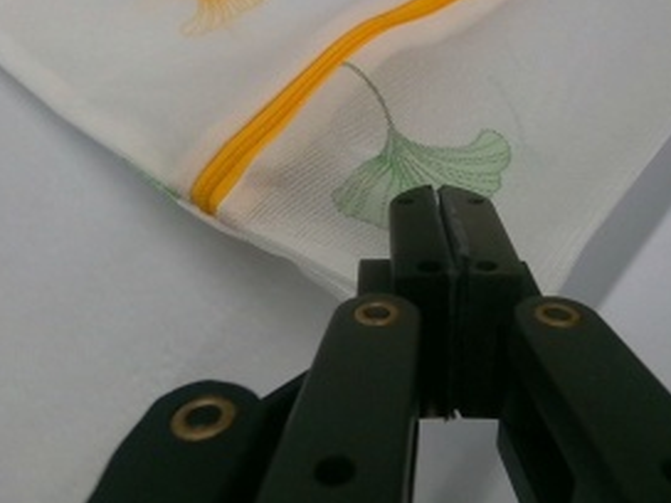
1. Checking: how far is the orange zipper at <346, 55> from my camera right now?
Approximately 17.8 centimeters.
